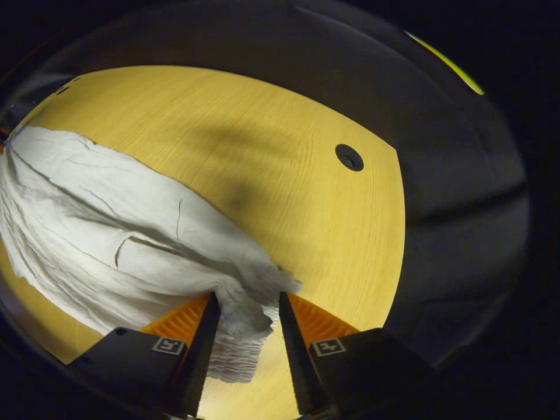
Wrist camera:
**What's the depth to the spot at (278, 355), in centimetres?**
12.8 cm.

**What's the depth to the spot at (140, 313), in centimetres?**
9.5 cm.

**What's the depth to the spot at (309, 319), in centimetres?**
9.5 cm.

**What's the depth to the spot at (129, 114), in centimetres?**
16.7 cm.

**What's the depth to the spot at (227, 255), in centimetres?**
14.3 cm.

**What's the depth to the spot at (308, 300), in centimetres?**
15.9 cm.

